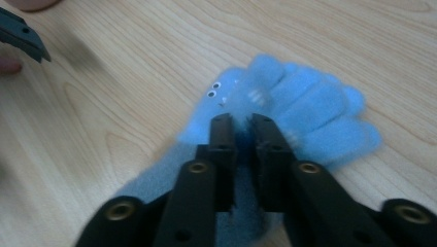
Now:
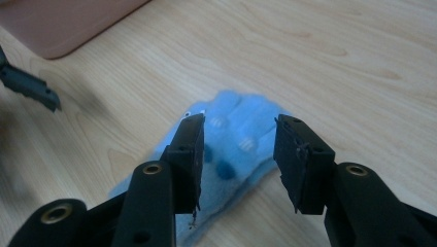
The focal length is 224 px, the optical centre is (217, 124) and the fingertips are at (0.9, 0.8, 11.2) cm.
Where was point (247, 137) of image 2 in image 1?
[293, 130]
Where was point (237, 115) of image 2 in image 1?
[283, 94]
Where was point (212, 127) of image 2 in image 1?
[252, 103]
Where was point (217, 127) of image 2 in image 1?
[259, 104]
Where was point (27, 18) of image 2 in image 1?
out of view
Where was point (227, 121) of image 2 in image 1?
[271, 100]
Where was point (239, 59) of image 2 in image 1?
[279, 15]
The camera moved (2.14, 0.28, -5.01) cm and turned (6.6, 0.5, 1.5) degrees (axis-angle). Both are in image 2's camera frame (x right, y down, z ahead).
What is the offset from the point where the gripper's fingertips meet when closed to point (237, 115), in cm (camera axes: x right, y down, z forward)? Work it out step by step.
Same point in image 1: (283, 94)
Lens distortion: small
With the camera's turn undone = (283, 94) rotated by (-6.6, -0.5, -1.5) degrees = (280, 118)
Disparity in x = 280 − 237 = 43 px
Pixels from centre = 280 − 217 = 63 px
Depth = (focal length × move right − pixels from centre × move ahead) ÷ disparity = (224 × 2.14 − 63 × (-5.01)) ÷ 43 = (479.36 − (-315.63)) ÷ 43 = 794.99 ÷ 43 = 18.5 cm
Right of the camera = (x − centre x) × depth ÷ focal length = (237 − 217) × 18.5 ÷ 224 = 1.7 cm
Down from the camera = (y − centre y) × depth ÷ focal length = (115 − 124) × 18.5 ÷ 224 = -0.7 cm
From the fingertips = (right, down, depth) − fingertips = (1.7, -0.7, 18.5) − (0.9, 0.8, 11.2) = (0.8, -1.5, 7.3) cm
Would closing now pinch that exact spot? no
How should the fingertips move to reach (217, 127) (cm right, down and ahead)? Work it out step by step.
Same point in image 1: (259, 104)
Lens distortion: small
With the camera's turn undone = (259, 104) rotated by (-6.6, -0.5, -1.5) degrees = (257, 129)
Disparity in x = 257 − 217 = 40 px
Pixels from centre = 257 − 217 = 40 px
Depth = (focal length × move right − pixels from centre × move ahead) ÷ disparity = (224 × 2.14 − 40 × (-5.01)) ÷ 40 = (479.36 − (-200.4)) ÷ 40 = 679.76 ÷ 40 = 17.0 cm
Right of the camera = (x − centre x) × depth ÷ focal length = (217 − 217) × 17.0 ÷ 224 = 0.0 cm
Down from the camera = (y − centre y) × depth ÷ focal length = (127 − 124) × 17.0 ÷ 224 = 0.2 cm
From the fingertips = (right, down, depth) − fingertips = (0.0, 0.2, 17.0) − (0.9, 0.8, 11.2) = (-0.9, -0.6, 5.8) cm
Would closing now pinch that exact spot? no
